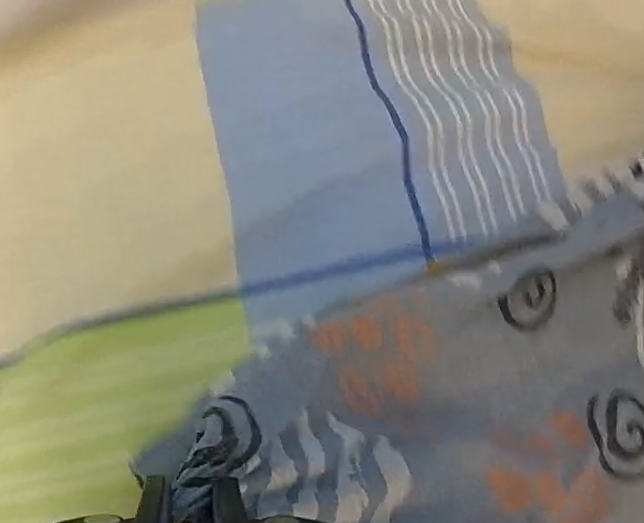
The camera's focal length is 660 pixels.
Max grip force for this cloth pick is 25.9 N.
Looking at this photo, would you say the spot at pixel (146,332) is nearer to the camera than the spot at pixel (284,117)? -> Yes
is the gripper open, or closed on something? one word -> closed
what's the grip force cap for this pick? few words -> 25.9 N
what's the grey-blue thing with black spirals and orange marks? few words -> a piece of printed fabric
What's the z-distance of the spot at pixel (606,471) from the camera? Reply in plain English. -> 21.3 cm, roughly.
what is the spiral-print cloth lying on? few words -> a yellow, blue and green sheet
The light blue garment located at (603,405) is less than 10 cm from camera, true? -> No
